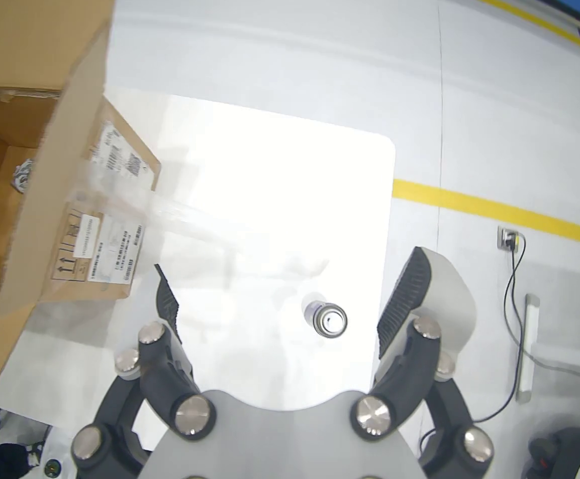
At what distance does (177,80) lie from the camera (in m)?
1.159

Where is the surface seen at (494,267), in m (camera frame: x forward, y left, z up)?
(1.094, -0.968, -0.142)

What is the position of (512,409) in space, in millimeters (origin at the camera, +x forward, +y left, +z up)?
(916, -925, -710)

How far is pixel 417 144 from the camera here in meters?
1.203

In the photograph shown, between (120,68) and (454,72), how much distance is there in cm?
180.9

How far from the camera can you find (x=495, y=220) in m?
1.153

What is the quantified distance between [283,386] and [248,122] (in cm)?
45.1

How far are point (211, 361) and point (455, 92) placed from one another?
5.682 ft

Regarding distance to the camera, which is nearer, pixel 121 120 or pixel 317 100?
pixel 121 120

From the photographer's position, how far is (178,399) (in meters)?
0.062

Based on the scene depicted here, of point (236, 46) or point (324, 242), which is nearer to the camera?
point (324, 242)

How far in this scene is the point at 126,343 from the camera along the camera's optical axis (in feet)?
0.267

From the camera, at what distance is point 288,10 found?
4.286ft

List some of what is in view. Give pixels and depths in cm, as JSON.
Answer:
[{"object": "can", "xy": [325, 319], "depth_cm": 29.5}]

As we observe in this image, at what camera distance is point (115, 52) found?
3.827 ft

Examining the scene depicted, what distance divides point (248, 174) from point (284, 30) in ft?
4.371

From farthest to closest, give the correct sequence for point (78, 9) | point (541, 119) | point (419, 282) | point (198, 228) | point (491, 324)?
point (541, 119) > point (491, 324) > point (198, 228) > point (78, 9) > point (419, 282)

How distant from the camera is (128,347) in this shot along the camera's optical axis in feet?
0.262
